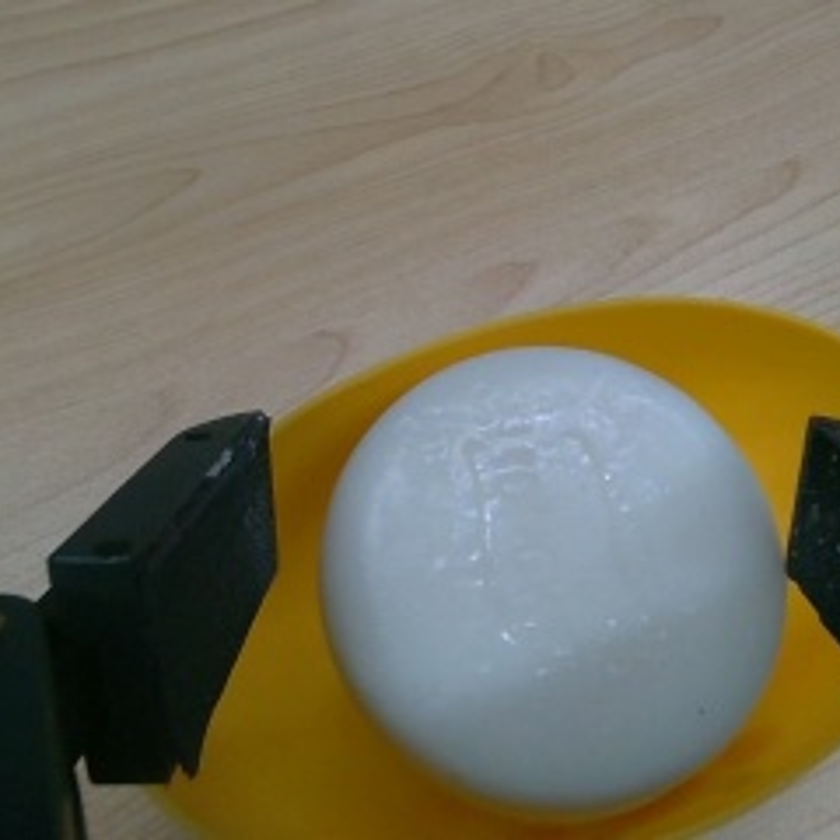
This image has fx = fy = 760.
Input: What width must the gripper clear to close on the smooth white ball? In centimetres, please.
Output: 6.1 cm
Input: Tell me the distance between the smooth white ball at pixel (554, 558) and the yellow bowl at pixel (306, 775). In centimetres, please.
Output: 4.7 cm
